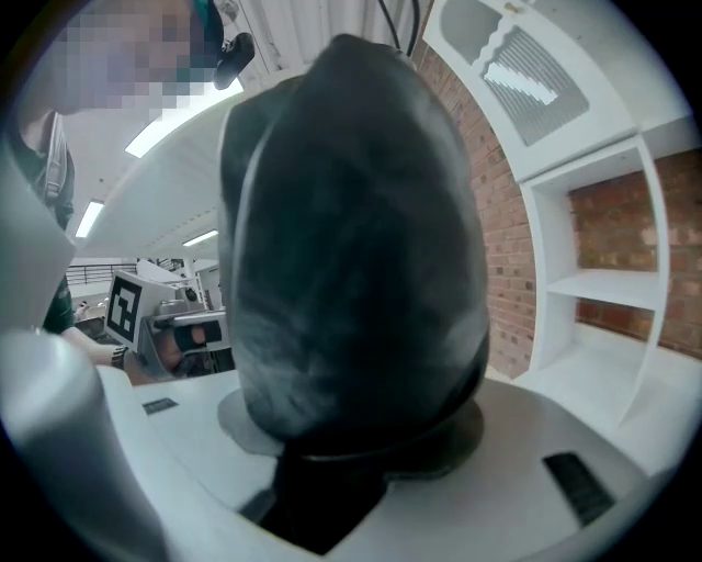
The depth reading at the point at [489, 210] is 64.9 cm.
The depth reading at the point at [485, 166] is 57.5 cm.
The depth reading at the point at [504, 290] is 66.4 cm.
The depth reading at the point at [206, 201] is 237.0 cm.
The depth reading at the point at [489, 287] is 76.4 cm.
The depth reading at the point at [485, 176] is 59.9 cm.
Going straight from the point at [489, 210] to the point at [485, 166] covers 21.8 cm.
